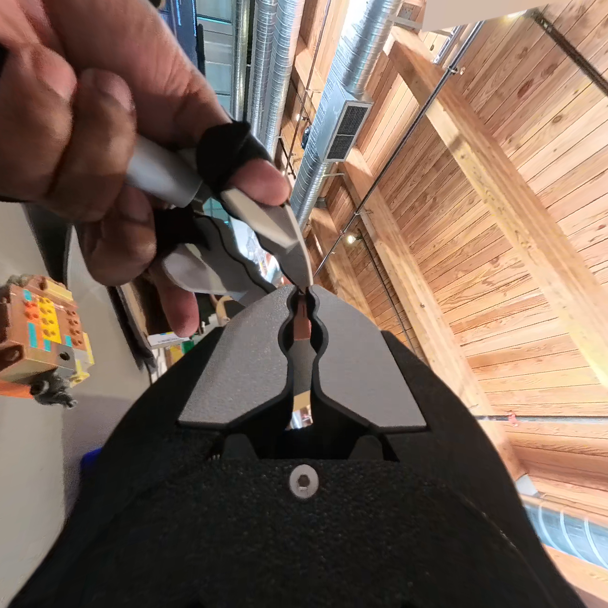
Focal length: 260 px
Operator: How far does the spot at column 130, row 377 lie from the point of view of this shot, in feet?
Robot: 1.2 ft
Operator: ok so the spot at column 484, row 81 and the spot at column 5, row 123, which one is further away from the camera in this shot
Robot: The spot at column 484, row 81
Operator: distance the spot at column 494, row 267 and the spot at column 339, row 248
[feet]
Robot: 8.2 ft
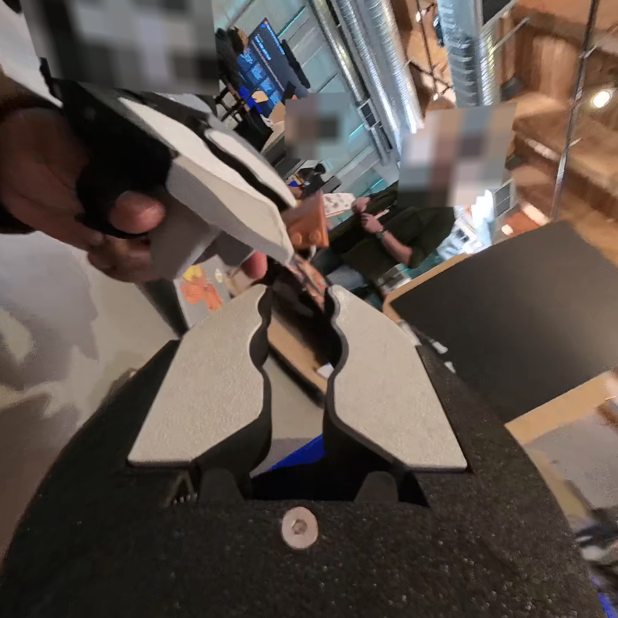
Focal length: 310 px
Operator: How far does the spot at column 488, row 349 lie from the point of view of this shot, in feet?
Robot: 1.9 ft
Operator: ok so the spot at column 158, row 559 and the spot at column 369, row 61, which one is further away from the camera in this shot
Robot: The spot at column 369, row 61
Operator: distance the spot at column 428, row 436 and the spot at column 488, row 349
[feet]
Robot: 1.9 ft
